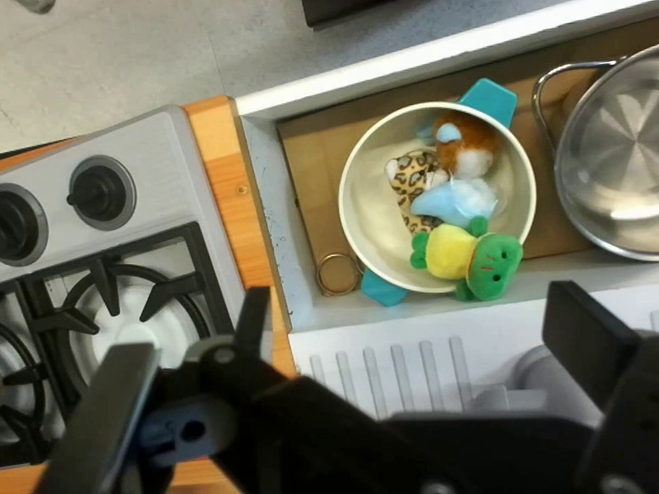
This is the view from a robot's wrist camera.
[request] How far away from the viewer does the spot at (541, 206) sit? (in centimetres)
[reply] 37.2
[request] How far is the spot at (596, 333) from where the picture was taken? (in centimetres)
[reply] 12.3
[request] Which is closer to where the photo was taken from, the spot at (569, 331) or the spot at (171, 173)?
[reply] spot at (569, 331)
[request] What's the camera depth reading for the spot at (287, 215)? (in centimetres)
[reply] 38.3
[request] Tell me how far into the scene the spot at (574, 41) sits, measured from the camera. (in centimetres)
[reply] 34.1
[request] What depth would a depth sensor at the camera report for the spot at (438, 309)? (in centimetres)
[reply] 32.4
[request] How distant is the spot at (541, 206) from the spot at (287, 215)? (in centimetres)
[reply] 18.9
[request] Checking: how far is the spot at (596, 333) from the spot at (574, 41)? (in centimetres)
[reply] 28.8
